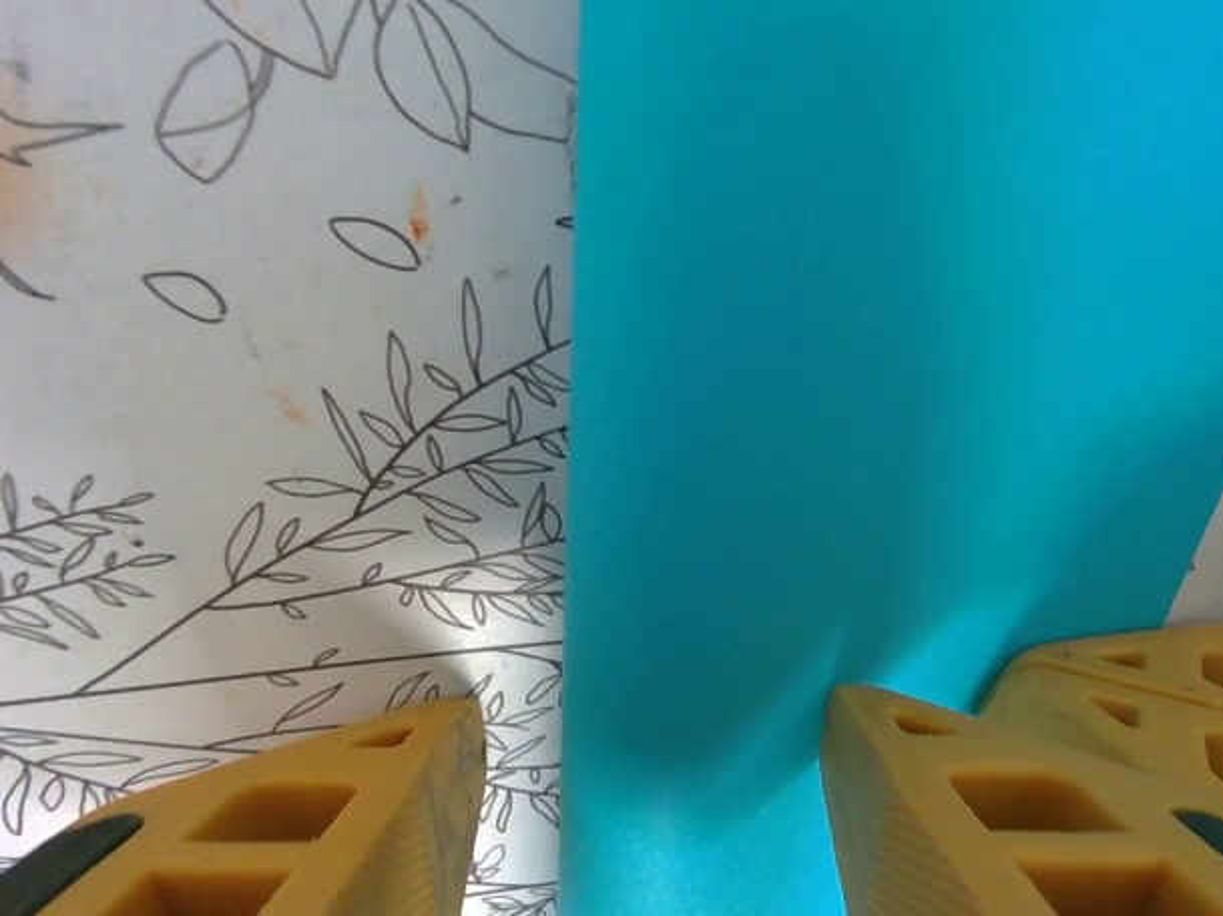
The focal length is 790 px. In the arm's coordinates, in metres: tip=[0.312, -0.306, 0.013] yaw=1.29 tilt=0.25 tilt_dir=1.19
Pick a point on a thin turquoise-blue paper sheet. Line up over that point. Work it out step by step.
Thin turquoise-blue paper sheet: at (930, 217)
Spot straight below the gripper: (649, 726)
Error right in the picture ≈ 0.029 m
Error up in the picture ≈ 0.057 m
Picture right, in the arm's axes = (cos(yaw), sin(yaw)) = (cos(1.29), sin(1.29)) = (0.277, 0.961)
Picture up, in the arm's axes = (-sin(yaw), cos(yaw)) = (-0.961, 0.277)
Move = error right × picture right + error up × picture up = 0.029 × (0.277, 0.961) + 0.057 × (-0.961, 0.277) = (-0.047, 0.044) m
Goal = tip + move = (0.312, -0.306) + (-0.047, 0.044) = (0.265, -0.262) m
Length of the move = √((-0.047)² + 0.044²) = 0.064 m
Already lined up (within 0.02 m)? 0.064 ≥ 0.02, so no
